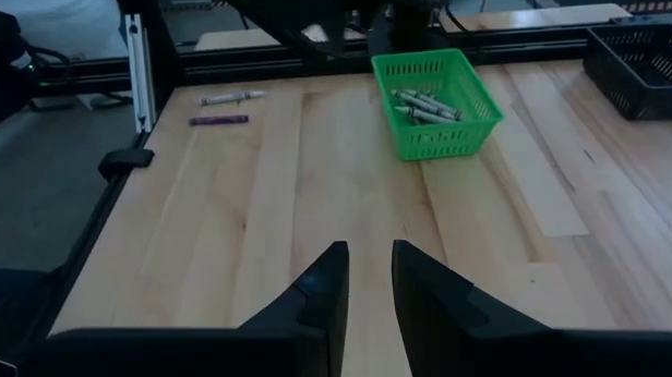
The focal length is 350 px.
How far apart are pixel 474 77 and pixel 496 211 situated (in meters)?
0.16

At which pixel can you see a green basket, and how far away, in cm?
(439, 104), 43.9 cm

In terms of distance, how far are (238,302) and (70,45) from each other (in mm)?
2008

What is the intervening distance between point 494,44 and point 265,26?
13.57 inches

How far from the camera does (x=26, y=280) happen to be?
0.31m

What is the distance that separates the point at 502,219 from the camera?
1.102 ft

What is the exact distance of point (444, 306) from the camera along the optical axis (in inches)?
2.74

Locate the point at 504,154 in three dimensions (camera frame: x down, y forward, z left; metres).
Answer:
(-0.039, 0.395, -0.189)

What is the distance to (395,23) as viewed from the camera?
19.63 inches

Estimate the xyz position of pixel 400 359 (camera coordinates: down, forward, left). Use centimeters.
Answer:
(12.6, 25.8, -4.8)

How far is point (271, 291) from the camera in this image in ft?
0.99

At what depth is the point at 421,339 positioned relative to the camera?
8.3 centimetres

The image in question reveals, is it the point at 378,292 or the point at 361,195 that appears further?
the point at 361,195

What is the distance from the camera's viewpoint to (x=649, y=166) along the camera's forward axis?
368 mm

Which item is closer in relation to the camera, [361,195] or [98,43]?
[361,195]

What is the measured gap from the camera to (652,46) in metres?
0.50

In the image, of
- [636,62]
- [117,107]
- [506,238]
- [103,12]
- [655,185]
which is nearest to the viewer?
[506,238]

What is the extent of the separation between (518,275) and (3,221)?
1972 mm
